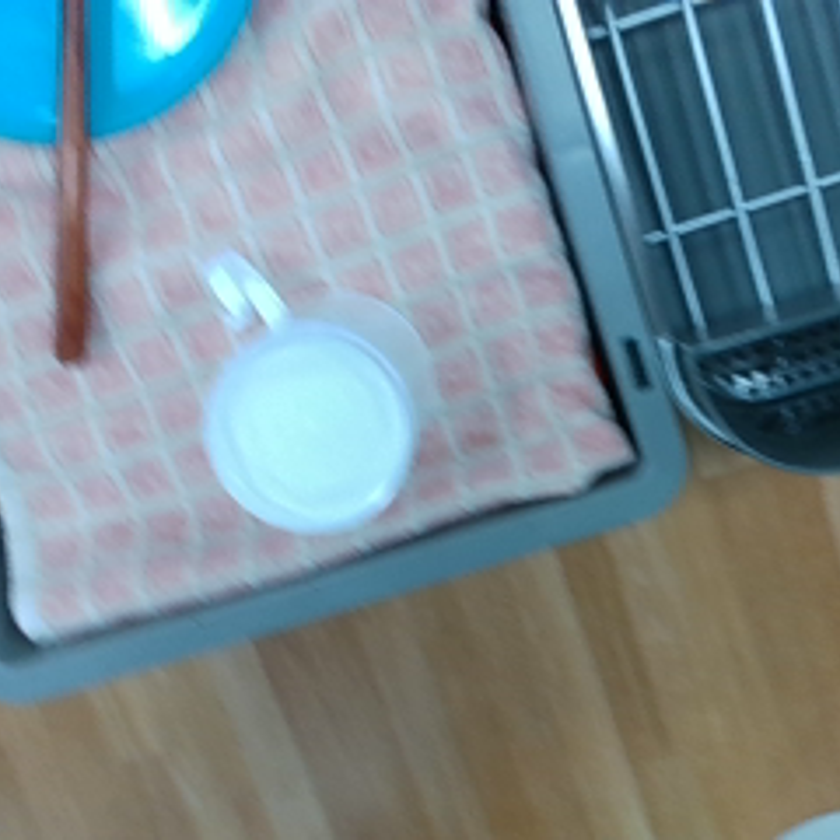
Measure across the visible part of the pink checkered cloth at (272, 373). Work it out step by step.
Real span ≈ 18.1 cm
Edges: (187, 103), (331, 560)
Span in pixels = √((331 - 187)² + (560 - 103)²) = 479 px
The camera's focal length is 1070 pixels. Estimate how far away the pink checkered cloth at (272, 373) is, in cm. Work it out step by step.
Depth = focal length × real span / span in pixels = 1070 × 18.1 / 479 = 40.4 cm
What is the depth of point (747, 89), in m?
0.453
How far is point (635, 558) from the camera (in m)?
0.533
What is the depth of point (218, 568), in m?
0.417
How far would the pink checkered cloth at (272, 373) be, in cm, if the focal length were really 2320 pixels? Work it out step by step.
Depth = focal length × real span / span in pixels = 2320 × 18.1 / 479 = 87.7 cm
